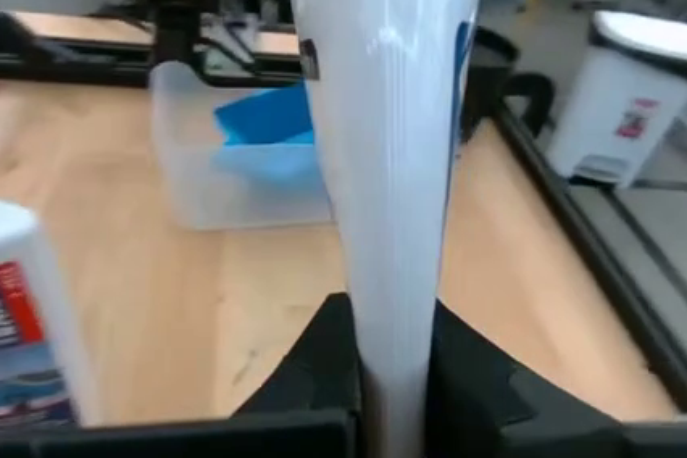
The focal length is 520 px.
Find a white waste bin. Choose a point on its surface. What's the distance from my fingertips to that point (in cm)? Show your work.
Where the fingertips would meet: pixel (392, 319), depth: about 10.9 cm
White waste bin: pixel (652, 55), depth: about 175.0 cm
Ahead = object depth - fingertip depth = 175.0 - 10.9 = 164.1 cm
Right of the fingertips: about 104.0 cm
Down from the fingertips: about -61.1 cm
Straight-line distance = sqrt(ahead^2 + right^2 + down^2) = sqrt(164.1^2 + 104.0^2 + (-61.1)^2) = 203.7 cm
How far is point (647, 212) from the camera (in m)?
2.069
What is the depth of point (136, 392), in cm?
30.2
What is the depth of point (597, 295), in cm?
41.6
